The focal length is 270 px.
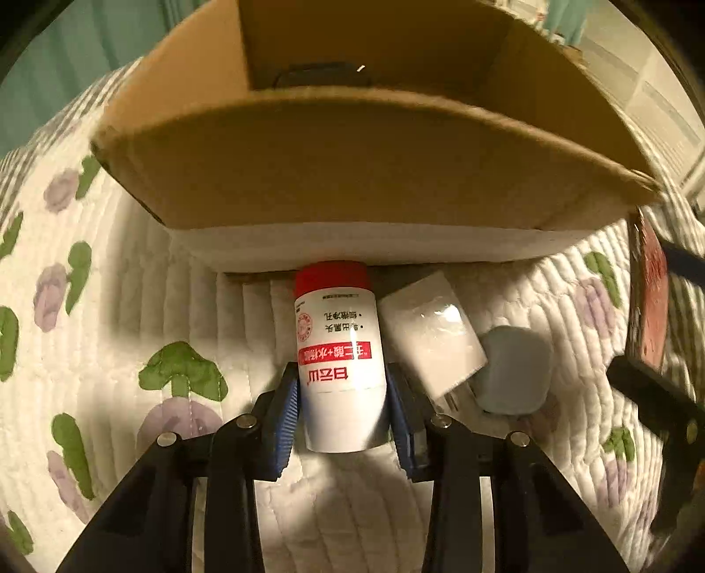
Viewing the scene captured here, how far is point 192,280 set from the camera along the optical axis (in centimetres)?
12.5

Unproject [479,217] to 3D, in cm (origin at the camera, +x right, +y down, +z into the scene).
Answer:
(4.4, -2.7, 7.6)

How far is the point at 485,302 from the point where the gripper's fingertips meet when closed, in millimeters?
87

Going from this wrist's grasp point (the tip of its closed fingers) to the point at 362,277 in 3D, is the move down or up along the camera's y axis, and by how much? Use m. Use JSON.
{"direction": "up", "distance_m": 0.045}

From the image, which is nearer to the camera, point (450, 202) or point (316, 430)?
point (450, 202)

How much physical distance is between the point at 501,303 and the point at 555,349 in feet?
0.167

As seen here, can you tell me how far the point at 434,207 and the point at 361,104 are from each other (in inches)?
1.64

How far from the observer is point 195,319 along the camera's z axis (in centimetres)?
11.9

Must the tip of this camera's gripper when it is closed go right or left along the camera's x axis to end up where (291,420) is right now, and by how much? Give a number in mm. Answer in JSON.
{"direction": "left", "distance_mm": 18}

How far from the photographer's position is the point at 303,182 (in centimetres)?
5.7

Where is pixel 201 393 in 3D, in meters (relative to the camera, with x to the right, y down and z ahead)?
(-0.063, 0.041, 0.104)

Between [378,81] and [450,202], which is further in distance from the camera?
[378,81]

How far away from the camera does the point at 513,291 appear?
0.140 metres

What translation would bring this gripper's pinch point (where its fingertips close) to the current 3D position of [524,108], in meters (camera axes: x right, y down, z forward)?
(0.144, -0.187, 0.005)

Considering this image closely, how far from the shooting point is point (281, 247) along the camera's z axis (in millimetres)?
90

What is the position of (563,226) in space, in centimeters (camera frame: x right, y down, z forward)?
(8.8, -2.9, 7.8)

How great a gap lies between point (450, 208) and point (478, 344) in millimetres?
75

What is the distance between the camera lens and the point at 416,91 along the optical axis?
0.174 meters

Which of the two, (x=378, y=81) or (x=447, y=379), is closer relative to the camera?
(x=447, y=379)

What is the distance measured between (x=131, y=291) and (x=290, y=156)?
0.403 ft

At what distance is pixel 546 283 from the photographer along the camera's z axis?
14.3 centimetres

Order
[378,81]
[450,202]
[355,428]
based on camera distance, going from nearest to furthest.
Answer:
1. [450,202]
2. [355,428]
3. [378,81]

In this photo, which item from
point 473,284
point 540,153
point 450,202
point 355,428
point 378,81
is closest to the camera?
point 540,153

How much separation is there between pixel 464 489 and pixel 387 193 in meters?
0.077

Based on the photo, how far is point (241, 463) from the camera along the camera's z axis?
0.200ft

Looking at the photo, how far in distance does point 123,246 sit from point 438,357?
17.9 cm

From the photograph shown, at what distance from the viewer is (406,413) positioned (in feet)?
0.273
